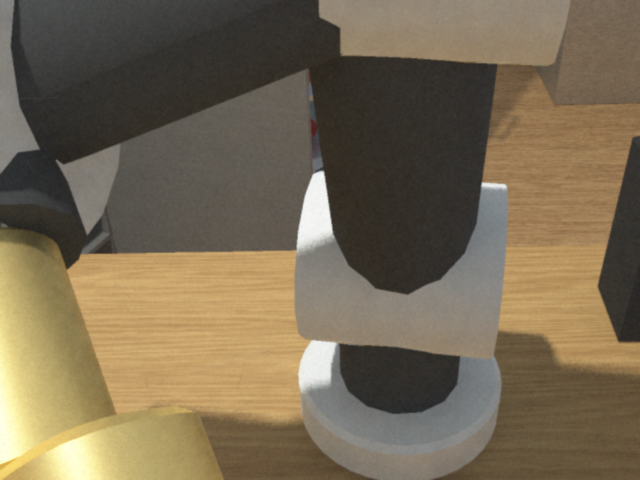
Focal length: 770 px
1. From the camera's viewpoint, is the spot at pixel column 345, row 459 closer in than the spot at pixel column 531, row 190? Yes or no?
Yes.
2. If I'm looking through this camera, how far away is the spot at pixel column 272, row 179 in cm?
125.7
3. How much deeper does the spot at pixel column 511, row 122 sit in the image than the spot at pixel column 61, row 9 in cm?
207.1
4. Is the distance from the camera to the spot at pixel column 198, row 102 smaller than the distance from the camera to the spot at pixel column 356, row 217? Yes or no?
Yes.
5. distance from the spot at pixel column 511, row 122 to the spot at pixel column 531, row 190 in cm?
37.5
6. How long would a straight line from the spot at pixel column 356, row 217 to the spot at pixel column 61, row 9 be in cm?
17.6
